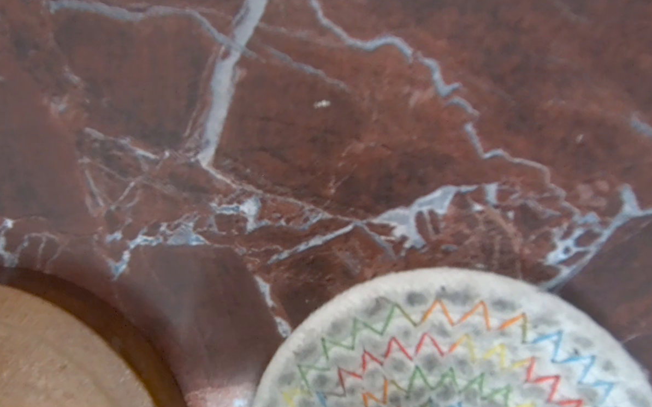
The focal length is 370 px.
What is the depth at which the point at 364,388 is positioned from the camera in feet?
0.303

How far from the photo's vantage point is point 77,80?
0.088 metres

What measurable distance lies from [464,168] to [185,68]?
0.231ft

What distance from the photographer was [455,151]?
0.305 ft

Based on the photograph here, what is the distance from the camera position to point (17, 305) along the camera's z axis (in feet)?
0.271

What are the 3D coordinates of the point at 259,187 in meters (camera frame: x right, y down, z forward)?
(-0.017, -0.004, 0.092)

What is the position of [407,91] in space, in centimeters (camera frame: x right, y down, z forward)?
(1.8, -2.3, 9.1)

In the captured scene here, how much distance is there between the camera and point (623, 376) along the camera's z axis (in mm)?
92

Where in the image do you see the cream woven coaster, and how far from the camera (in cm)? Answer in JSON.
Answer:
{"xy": [490, 397], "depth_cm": 9.3}

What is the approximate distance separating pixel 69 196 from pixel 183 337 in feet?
0.156

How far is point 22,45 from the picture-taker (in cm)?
8.7

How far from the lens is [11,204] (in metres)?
0.091

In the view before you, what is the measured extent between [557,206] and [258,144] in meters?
0.072

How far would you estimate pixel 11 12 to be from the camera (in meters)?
0.086

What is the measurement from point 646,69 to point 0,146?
155 millimetres
